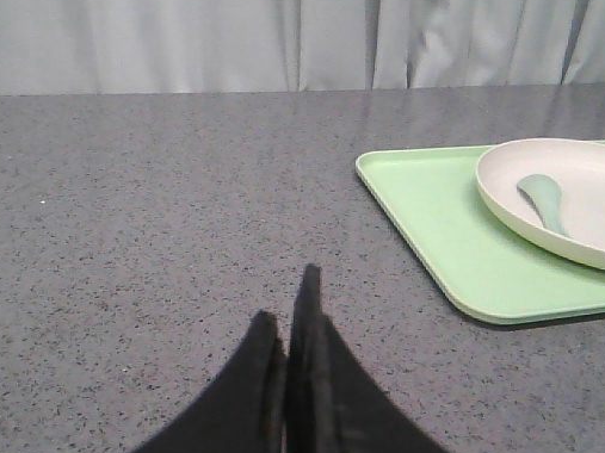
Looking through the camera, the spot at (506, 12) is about 82 centimeters away.
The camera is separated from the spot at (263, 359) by 10 centimeters.
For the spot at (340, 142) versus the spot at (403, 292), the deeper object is the spot at (340, 142).
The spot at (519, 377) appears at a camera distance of 36 centimeters.
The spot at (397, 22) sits 79 centimeters from the camera.
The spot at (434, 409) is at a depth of 34 centimeters.
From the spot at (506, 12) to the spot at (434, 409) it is 66 centimeters.
